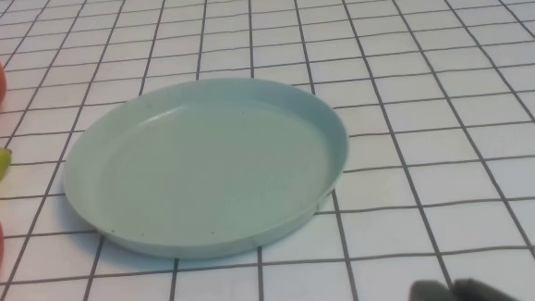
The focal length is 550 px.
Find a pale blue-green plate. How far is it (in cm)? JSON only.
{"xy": [203, 169], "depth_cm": 38.0}
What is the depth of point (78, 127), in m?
0.447
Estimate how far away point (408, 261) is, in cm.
30.5
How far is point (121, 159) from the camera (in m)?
0.396
